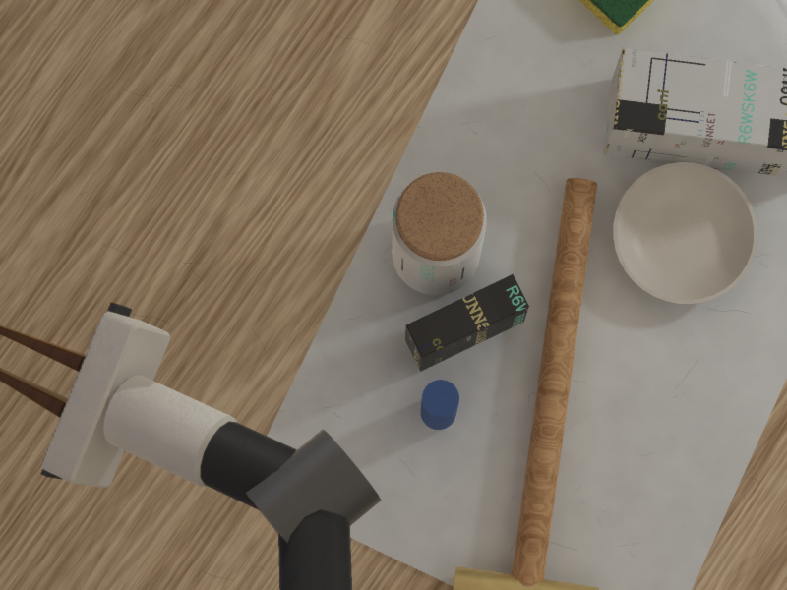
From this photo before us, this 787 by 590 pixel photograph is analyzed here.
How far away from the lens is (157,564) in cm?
191.2

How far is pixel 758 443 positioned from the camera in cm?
193.0

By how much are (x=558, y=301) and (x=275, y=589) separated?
1.022ft

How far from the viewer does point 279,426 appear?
1929 millimetres

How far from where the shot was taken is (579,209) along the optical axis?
1.934m

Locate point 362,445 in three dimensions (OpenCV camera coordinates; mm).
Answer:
(-24, 117, 1927)

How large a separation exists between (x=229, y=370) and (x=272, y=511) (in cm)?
45.4

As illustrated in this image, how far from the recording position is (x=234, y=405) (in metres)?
1.934

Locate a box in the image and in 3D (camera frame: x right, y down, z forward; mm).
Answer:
[466,323], at (55, 21, 1869)

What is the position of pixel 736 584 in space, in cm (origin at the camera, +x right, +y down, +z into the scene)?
(26.4, 22.3, 191.1)

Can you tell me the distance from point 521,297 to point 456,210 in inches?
4.08

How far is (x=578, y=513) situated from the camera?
6.293 feet

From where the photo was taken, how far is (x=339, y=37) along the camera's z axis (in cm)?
198.6

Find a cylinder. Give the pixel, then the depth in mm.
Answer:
[439, 404], 1852 mm

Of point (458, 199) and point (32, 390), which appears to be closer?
point (32, 390)

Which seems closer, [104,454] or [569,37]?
[104,454]

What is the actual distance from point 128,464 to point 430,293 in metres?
0.270

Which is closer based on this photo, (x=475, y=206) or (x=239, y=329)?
(x=475, y=206)

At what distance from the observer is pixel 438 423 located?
1.889m
